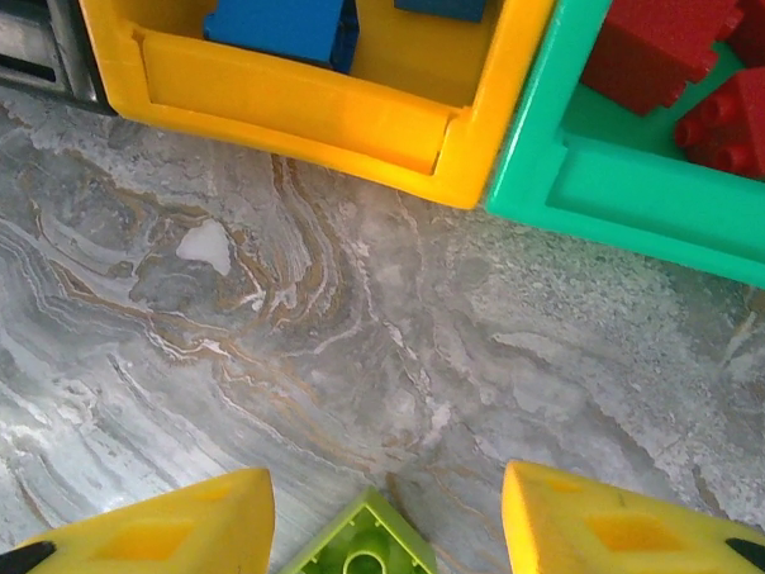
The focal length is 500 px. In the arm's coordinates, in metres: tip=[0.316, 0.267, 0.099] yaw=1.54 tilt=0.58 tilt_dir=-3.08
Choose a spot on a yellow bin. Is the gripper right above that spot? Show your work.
Yellow bin: at (307, 112)
Where the gripper would land: (402, 434)
Gap right in the picture: about -0.023 m
Gap up in the picture: about 0.097 m
Picture right, in the arm's axes = (cos(yaw), sin(yaw)) = (cos(1.54), sin(1.54)) = (0.031, 1.000)
Picture up, in the arm's axes = (-sin(yaw), cos(yaw)) = (-1.000, 0.031)
Move = gap right * picture right + gap up * picture up = -0.023 * (0.031, 1.000) + 0.097 * (-1.000, 0.031) = (-0.098, -0.020) m
Goal = tip + move = (0.316, 0.267) + (-0.098, -0.020) = (0.218, 0.247) m
Length of the move = sqrt((-0.098)^2 + (-0.020)^2) = 0.100 m
Lined up (within 0.02 m)? 0.100 >= 0.02, so no
